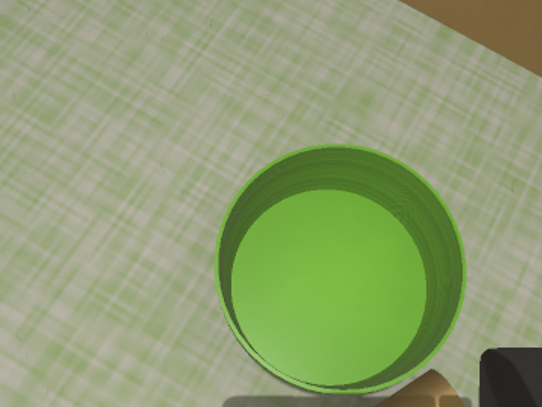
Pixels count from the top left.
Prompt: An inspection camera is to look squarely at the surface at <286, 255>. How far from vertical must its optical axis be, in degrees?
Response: 0°.

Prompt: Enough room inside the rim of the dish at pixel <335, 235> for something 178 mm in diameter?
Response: No.

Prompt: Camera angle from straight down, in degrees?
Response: 19°.

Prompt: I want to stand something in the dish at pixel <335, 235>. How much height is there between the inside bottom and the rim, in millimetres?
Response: 48 mm.

